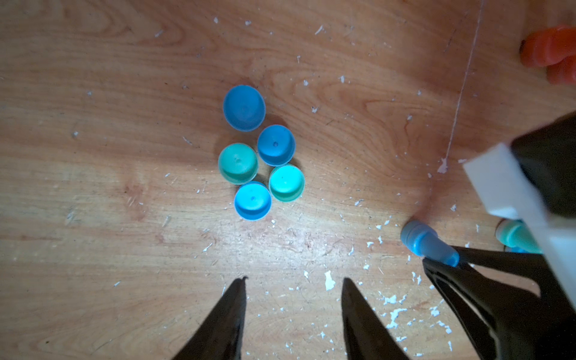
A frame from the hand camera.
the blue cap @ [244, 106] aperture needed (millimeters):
26
